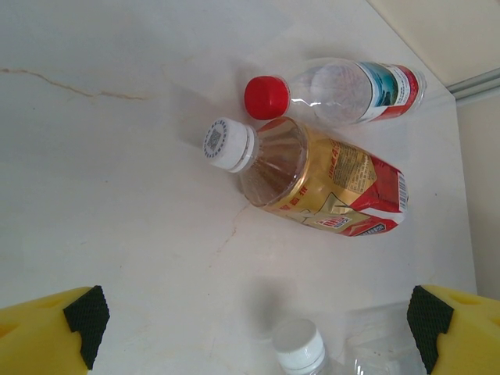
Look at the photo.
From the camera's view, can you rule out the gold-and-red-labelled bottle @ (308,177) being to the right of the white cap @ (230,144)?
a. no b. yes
a.
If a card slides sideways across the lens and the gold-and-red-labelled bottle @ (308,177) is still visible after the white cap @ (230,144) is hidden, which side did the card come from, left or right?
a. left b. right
a.
